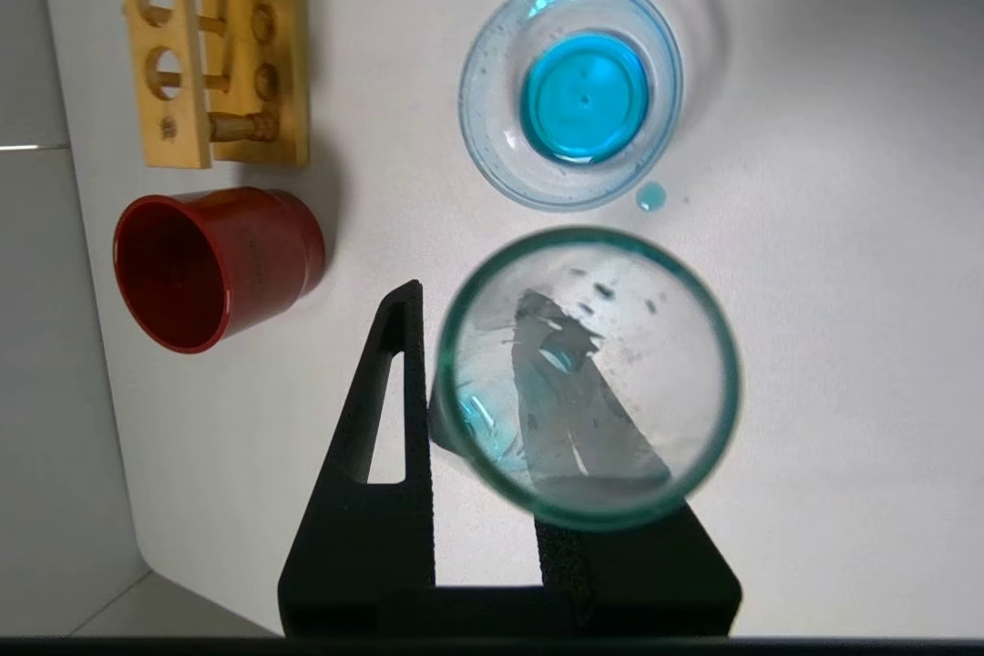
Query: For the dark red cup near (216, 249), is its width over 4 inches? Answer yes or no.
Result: no
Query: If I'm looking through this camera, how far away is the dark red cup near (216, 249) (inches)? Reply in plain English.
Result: In camera coordinates, the dark red cup near (216, 249) has a depth of 11 inches.
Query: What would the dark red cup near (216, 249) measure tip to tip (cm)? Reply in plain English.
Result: Based on the photo, the length of the dark red cup near (216, 249) is estimated at 11 centimeters.
